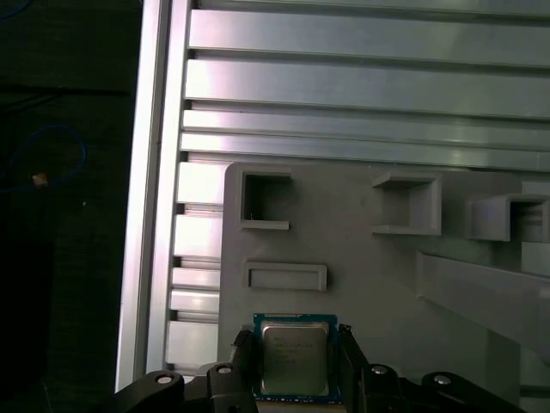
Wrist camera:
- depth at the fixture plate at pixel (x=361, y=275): 24.7 cm.
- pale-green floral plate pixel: Not found.
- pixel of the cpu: (x=294, y=356)
